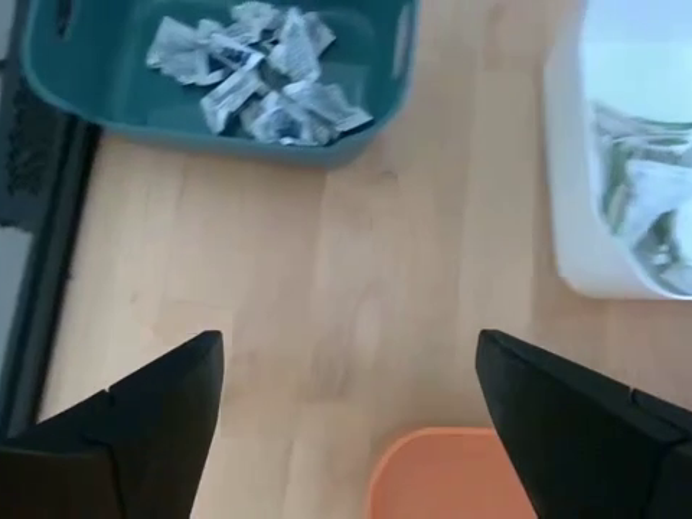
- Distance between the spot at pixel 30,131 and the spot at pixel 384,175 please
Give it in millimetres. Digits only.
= 230
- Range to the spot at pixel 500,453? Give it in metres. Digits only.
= 0.285
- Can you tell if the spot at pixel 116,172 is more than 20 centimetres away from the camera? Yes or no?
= yes
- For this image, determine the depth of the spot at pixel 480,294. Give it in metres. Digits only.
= 0.301
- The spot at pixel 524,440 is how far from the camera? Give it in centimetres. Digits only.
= 9.0
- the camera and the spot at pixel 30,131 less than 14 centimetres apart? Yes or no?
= no
